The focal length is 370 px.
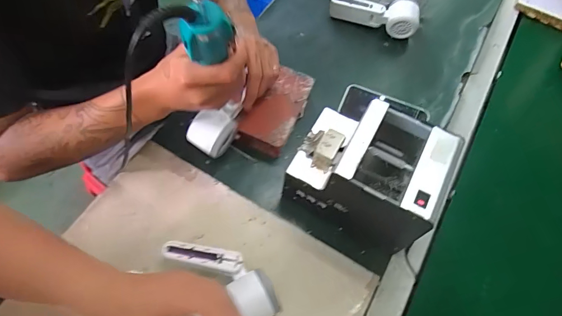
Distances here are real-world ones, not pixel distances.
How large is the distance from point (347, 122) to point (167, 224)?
292 mm

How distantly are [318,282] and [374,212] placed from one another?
0.123 m

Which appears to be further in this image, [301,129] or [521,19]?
[521,19]

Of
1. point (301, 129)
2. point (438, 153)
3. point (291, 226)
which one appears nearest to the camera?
point (438, 153)

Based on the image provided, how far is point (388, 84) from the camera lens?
25.74 inches

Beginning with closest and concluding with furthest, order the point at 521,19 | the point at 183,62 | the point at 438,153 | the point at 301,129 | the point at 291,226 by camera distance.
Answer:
the point at 183,62, the point at 438,153, the point at 291,226, the point at 301,129, the point at 521,19

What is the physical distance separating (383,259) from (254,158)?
0.786 feet

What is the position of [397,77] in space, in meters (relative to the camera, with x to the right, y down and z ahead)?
(0.205, -0.143, 0.662)

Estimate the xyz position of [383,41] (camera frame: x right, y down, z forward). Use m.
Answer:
(0.197, -0.225, 0.716)

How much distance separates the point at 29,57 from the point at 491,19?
2.716ft

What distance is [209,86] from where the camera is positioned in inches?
15.70

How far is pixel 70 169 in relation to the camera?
3.617 ft

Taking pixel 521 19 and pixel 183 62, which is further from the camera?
pixel 521 19

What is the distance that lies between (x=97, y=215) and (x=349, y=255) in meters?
0.359

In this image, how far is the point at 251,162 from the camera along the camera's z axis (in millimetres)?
588

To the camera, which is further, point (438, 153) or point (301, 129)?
point (301, 129)

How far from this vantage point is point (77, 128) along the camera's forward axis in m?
0.462

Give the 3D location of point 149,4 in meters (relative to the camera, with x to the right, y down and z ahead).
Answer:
(-0.232, -0.271, 0.642)

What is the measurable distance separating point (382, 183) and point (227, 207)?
22.0 cm

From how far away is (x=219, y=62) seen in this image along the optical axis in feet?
1.276

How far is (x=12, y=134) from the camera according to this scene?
1.481 ft

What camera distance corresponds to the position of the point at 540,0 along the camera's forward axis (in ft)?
2.616

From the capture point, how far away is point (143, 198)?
1.763 feet
